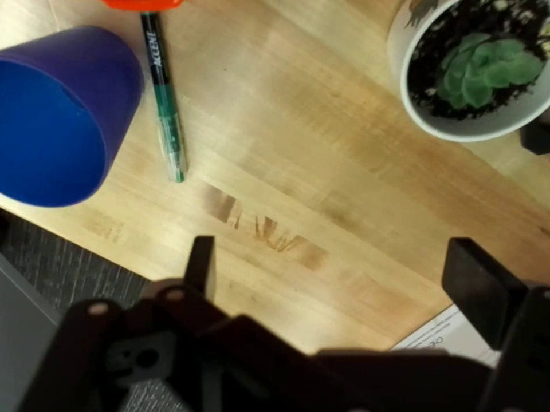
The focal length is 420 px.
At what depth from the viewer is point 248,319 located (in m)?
0.10

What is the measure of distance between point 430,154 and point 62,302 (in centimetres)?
193.5

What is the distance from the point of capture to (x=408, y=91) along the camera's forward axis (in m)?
0.23

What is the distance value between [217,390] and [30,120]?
0.22 m

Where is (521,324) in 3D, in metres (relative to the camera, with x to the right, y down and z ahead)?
(0.056, 0.027, 0.098)

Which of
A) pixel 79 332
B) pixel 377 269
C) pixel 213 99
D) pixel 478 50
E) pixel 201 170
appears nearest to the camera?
pixel 79 332

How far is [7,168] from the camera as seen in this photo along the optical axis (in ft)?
0.73

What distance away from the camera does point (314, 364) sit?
0.08 m

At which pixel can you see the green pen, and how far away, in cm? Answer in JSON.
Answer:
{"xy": [167, 100], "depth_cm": 26.9}

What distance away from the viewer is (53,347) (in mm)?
90

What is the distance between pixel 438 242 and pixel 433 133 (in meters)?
0.14

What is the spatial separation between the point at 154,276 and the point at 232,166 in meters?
0.15

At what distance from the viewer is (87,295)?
5.905 ft

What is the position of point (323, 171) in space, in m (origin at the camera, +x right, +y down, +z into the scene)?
(0.035, -0.025, 0.308)

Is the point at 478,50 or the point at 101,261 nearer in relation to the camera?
the point at 478,50

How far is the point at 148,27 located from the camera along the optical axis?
243 millimetres

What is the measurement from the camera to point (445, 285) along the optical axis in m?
0.17
